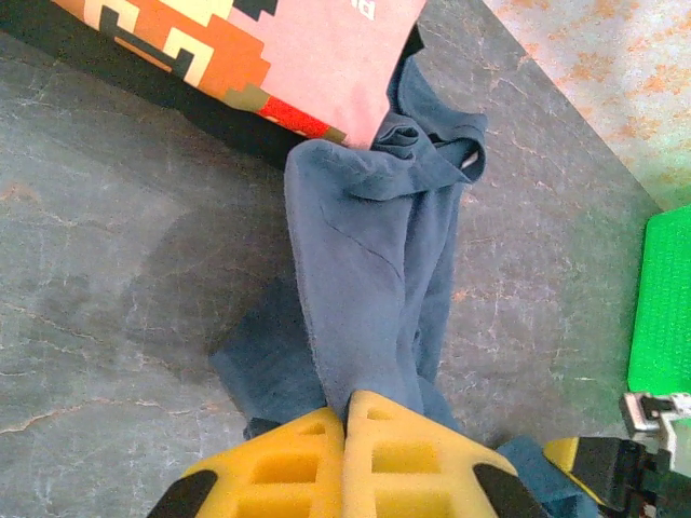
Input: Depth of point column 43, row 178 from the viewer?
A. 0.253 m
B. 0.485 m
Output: A
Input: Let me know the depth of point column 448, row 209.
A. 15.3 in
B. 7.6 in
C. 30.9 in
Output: A
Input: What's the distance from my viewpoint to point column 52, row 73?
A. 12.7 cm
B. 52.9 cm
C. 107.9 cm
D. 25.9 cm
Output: D
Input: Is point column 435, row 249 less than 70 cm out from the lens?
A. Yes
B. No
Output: A
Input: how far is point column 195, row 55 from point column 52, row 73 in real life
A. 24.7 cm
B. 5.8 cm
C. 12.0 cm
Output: C
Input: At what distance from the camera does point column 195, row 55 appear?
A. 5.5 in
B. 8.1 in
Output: B
